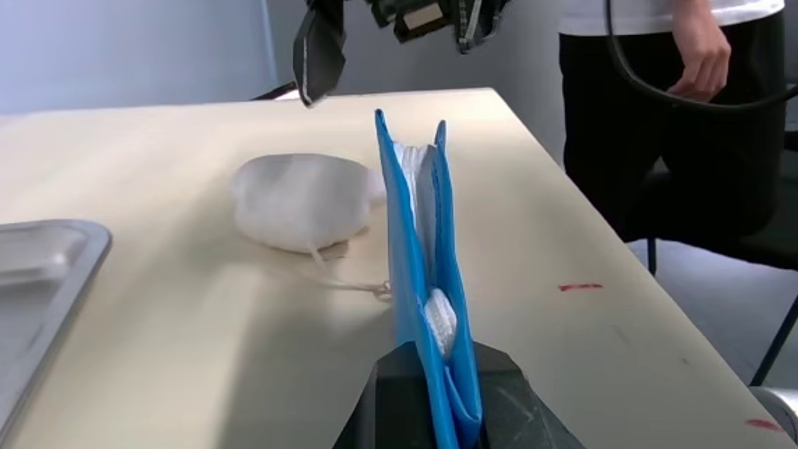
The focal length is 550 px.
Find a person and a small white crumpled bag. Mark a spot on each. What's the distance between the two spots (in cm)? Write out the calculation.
Person: at (699, 55), depth ≈ 79.1 cm
Small white crumpled bag: at (300, 201), depth ≈ 28.8 cm
Difference in the image plane ≈ 59.3 cm
Depth difference = 79.1 − 28.8 = 50.3 cm
Distance = √(difference in the image plane² + depth difference²) = √(59.3² + 50.3²) = 77.8 cm
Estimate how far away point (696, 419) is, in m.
0.181
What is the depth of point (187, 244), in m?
0.326
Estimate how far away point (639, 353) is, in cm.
21.2
